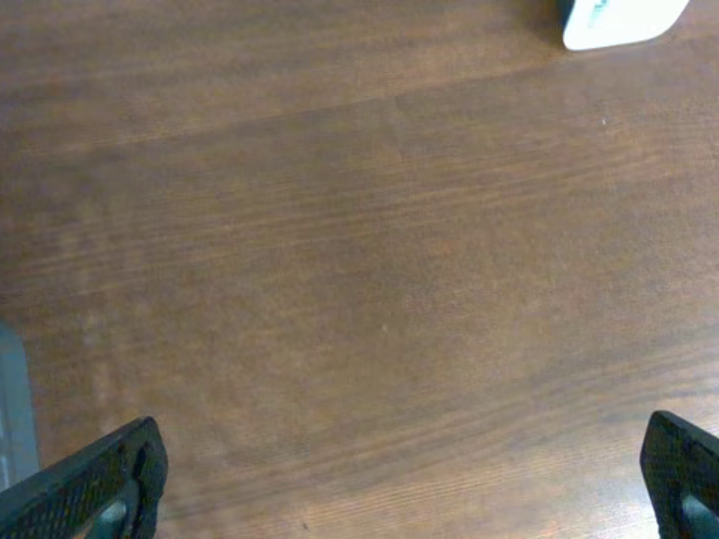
What's the camera depth reading for pixel column 201, row 406, in cm? Roughly is fine. Number only.
Answer:
35
Tell me the distance from the viewpoint to pixel column 196, row 482. Use cm. Roughly is fine. Number only.
Answer:
34
Can you estimate how far pixel column 367, row 174 is from pixel column 210, row 488, in cm? Roughly is fine. Number only.
Answer:
25
How far back from the lens is pixel column 210, row 488, in cm? Roughly is fine. Number only.
Answer:
34
what's the real distance pixel column 161, row 288 to pixel column 384, row 171
Use cm. Roughly is fine. Number only.
Answer:
18
Is the gap between the camera and pixel column 571, row 419 smaller than 20 centimeters?
Answer:
no
